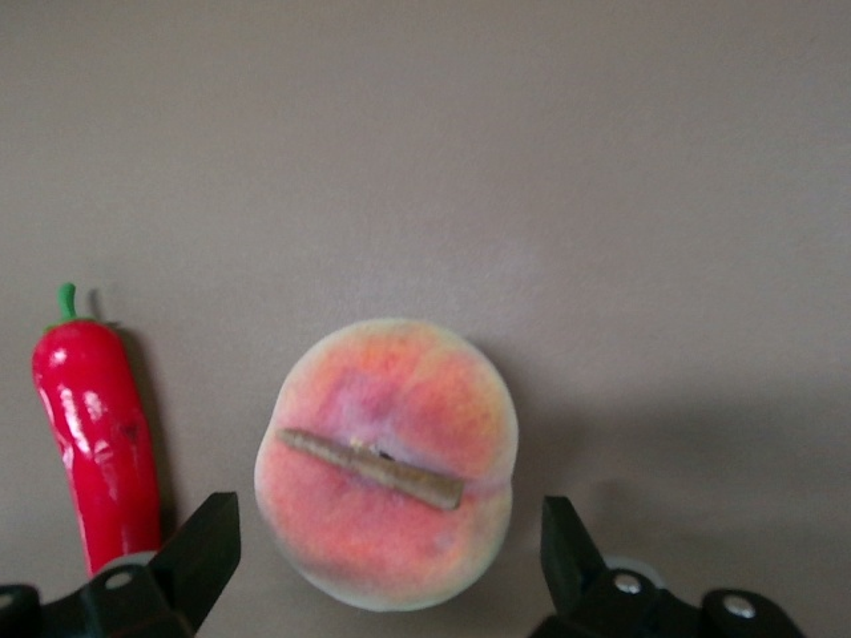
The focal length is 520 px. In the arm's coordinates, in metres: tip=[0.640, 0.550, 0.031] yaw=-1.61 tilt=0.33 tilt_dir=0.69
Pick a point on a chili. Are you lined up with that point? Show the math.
Chili: at (97, 425)
Spot straight below the gripper: (395, 508)
Gap right in the picture: about -0.114 m
Gap up in the picture: about 0.026 m
Picture right, in the arm's axes = (cos(yaw), sin(yaw)) = (cos(-1.61), sin(-1.61)) = (-0.039, -0.999)
Picture up, in the arm's axes = (-sin(yaw), cos(yaw)) = (0.999, -0.039)
Move = gap right * picture right + gap up * picture up = -0.114 * (-0.039, -0.999) + 0.026 * (0.999, -0.039) = (0.030, 0.113) m
New position = tip + move = (0.640, 0.550) + (0.030, 0.113) = (0.670, 0.663) m
Length of the move = sqrt(0.030^2 + 0.113^2) = 0.117 m
Lined up (within 0.02 m)? 0.117 >= 0.02, so no
